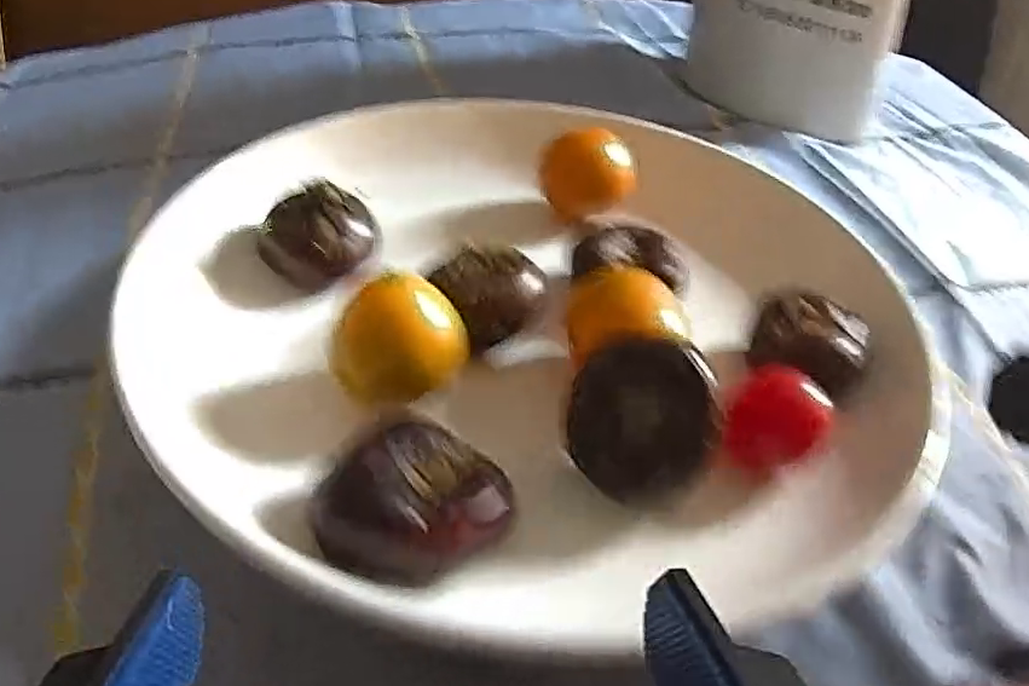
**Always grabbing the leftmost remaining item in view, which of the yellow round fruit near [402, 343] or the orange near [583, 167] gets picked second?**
the orange

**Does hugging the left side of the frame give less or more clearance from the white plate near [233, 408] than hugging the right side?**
less

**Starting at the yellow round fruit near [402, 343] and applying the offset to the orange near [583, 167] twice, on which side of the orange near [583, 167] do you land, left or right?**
right

